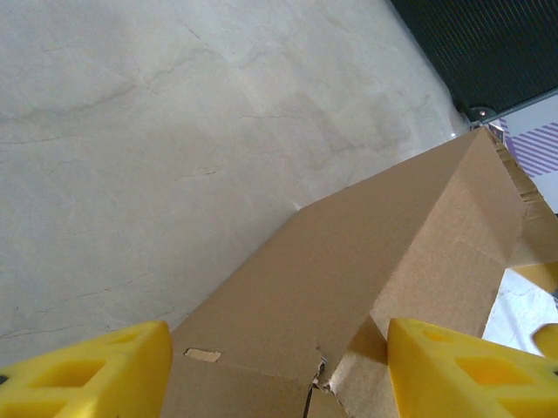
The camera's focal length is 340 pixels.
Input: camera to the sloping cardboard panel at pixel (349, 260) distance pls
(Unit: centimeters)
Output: Looks like 12.8 cm.
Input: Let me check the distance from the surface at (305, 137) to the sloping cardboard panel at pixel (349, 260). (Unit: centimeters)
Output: The distance is about 20.2 cm.
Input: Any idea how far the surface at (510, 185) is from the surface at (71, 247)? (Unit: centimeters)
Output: It's about 22.4 cm.
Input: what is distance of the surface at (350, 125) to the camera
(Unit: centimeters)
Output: Looks like 35.5 cm.
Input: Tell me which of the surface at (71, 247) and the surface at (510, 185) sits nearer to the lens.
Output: The surface at (510, 185) is closer.
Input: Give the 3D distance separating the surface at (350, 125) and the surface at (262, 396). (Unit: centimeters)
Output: They're about 30.8 cm apart.
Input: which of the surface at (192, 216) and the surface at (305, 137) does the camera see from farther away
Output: The surface at (305, 137) is farther.
